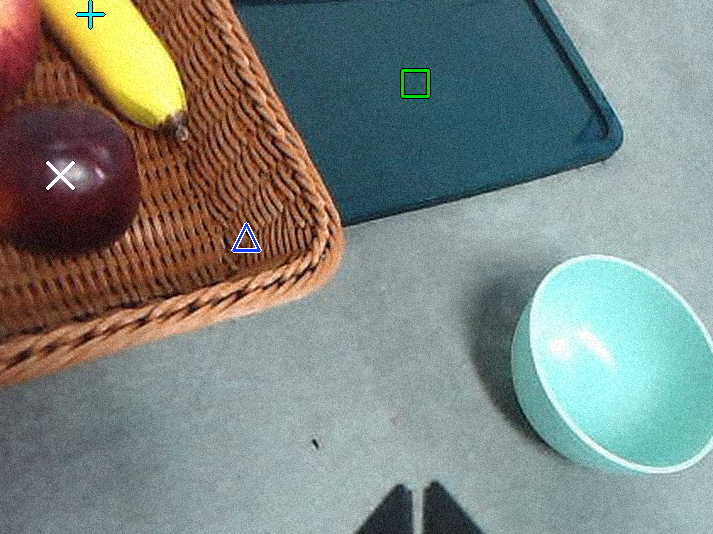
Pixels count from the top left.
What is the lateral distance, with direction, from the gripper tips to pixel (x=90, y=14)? Left: 151mm
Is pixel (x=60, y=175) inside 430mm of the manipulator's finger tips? Yes
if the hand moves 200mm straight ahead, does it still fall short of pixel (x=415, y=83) Yes
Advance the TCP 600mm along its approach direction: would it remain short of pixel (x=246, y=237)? No
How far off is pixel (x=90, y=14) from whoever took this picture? ~354mm
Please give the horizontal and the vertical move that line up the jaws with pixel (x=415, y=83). Left: 3mm, then up: 41mm
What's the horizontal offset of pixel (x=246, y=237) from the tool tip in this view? Left: 85mm
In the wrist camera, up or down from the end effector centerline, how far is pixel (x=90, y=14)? Up: 79mm
